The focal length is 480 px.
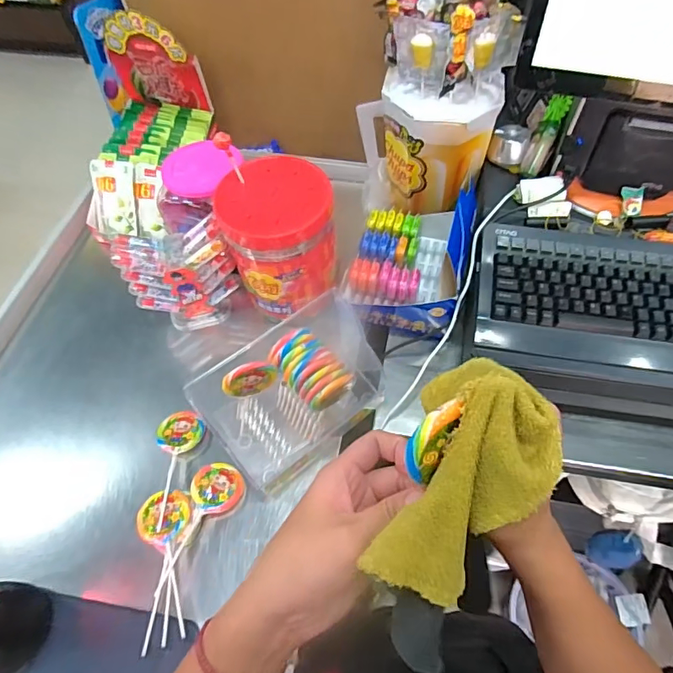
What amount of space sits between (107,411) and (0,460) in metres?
0.145

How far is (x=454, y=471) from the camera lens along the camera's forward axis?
0.243 meters

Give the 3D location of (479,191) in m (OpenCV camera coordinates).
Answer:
(0.223, -0.226, 0.723)

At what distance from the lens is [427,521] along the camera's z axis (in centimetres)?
24.6

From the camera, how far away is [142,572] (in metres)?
0.579

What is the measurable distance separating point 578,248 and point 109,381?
674 mm

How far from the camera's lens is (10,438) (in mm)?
702

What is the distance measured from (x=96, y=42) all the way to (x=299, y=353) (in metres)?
0.632

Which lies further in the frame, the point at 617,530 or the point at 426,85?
the point at 617,530

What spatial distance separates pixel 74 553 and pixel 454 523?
0.539 metres

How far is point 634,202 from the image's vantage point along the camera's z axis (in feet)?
2.086

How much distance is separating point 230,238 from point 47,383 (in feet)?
1.176

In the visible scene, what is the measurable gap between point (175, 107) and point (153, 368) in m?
0.464

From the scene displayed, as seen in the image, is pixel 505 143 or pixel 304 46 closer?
pixel 505 143

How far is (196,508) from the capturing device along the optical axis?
1.970 ft

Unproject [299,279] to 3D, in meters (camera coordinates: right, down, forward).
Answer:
(-0.049, -0.080, 0.672)

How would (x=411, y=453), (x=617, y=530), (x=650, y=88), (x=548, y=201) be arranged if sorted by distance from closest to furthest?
(x=411, y=453) → (x=650, y=88) → (x=548, y=201) → (x=617, y=530)

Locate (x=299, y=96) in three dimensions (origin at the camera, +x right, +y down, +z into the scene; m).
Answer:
(-0.068, -0.463, 0.916)

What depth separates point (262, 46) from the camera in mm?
846

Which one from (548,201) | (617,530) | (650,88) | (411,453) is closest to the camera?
(411,453)

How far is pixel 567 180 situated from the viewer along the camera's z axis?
2.117 ft

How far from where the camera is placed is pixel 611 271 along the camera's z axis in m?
0.588

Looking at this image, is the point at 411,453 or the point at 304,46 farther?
the point at 304,46
